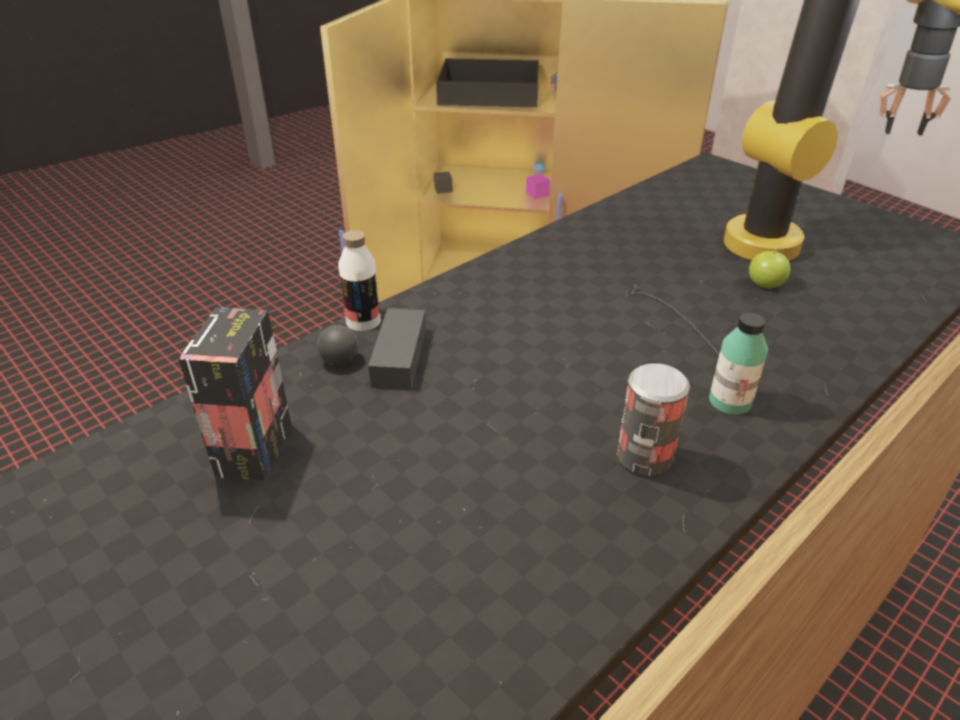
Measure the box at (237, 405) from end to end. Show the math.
True size ≈ 20.2 cm
Edges: (217, 307), (253, 479)
Size in pixels = √((253 - 217)² + (479 - 307)²) = 176 px
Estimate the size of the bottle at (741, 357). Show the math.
True size ≈ 13.7 cm
Edges: (726, 412), (754, 313)
Size in pixels = √((754 - 726)² + (412 - 313)²) = 103 px
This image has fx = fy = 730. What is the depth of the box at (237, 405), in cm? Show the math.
Depth = focal length × true size / size in pixels = 730 × 20.2 / 176 = 83.8 cm
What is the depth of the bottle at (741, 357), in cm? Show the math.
Depth = focal length × true size / size in pixels = 730 × 13.7 / 103 = 97.1 cm
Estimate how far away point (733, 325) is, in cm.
111.4
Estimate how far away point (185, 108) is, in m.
4.052
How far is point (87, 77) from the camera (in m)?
3.695
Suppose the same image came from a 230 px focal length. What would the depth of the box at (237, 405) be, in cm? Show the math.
Depth = focal length × true size / size in pixels = 230 × 20.2 / 176 = 26.4 cm
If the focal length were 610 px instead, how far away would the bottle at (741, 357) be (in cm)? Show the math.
Depth = focal length × true size / size in pixels = 610 × 13.7 / 103 = 81.1 cm
